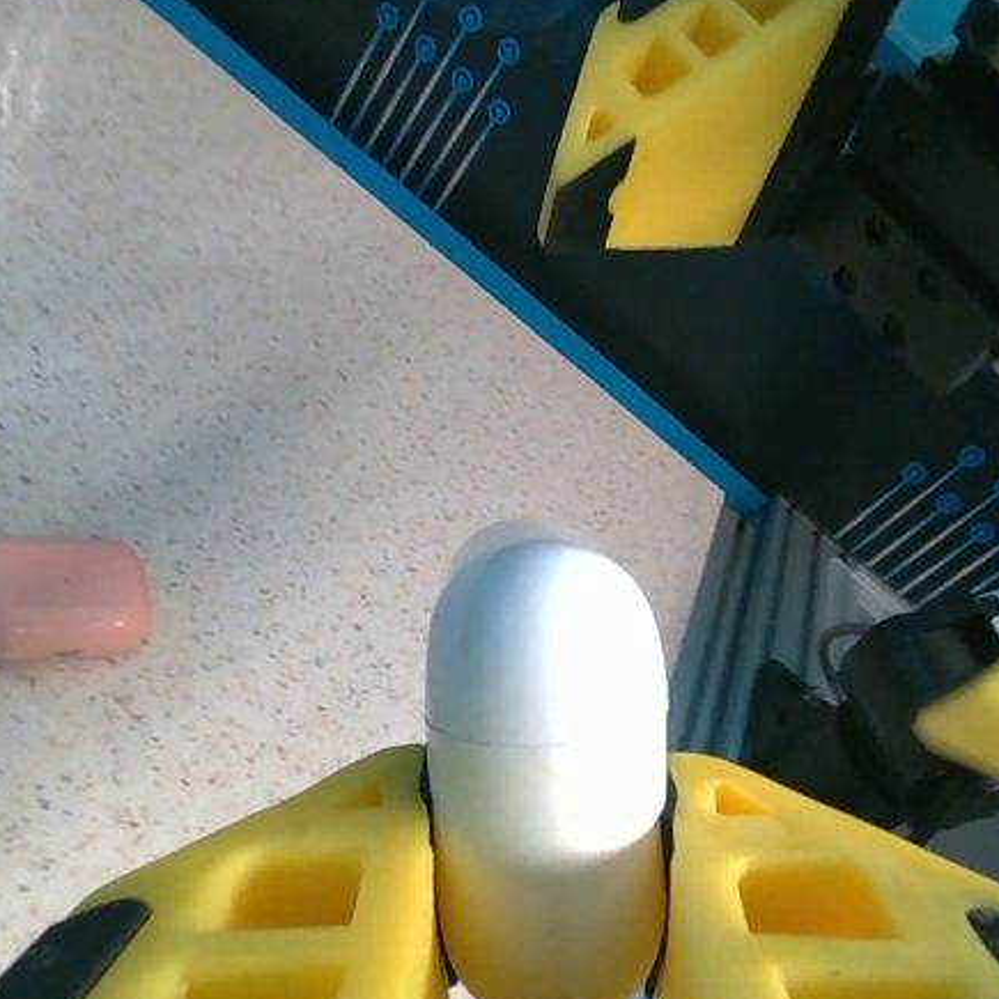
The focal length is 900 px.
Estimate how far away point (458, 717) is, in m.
0.072
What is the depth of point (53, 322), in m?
0.403
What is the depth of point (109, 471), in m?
0.368
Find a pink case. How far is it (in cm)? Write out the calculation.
Location: (53, 600)
Edges: (53, 538), (53, 657)
Size in the image = 657 - 538 = 119 px
Physical size ≈ 4.2 cm
Distance from the camera = focal length * physical size / size in the image = 900 * 4.2 / 119 = 31.8 cm
